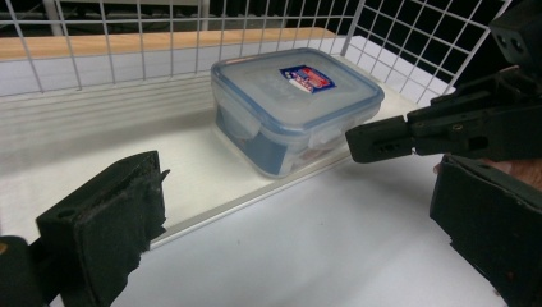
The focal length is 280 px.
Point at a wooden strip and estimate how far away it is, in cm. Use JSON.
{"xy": [129, 44], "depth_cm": 33.5}
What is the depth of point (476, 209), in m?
0.074
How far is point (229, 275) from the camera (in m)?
0.158
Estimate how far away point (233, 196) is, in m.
0.184
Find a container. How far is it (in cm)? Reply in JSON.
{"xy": [297, 104], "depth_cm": 18.8}
